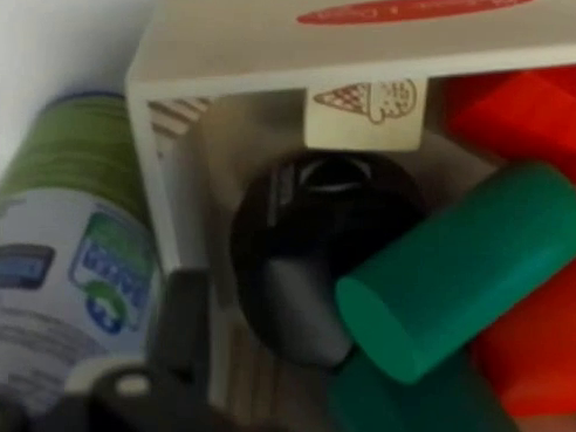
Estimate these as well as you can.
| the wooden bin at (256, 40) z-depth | 18.7 centimeters |
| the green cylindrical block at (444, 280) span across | 2.7 centimeters |
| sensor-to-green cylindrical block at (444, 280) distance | 19.5 centimeters |
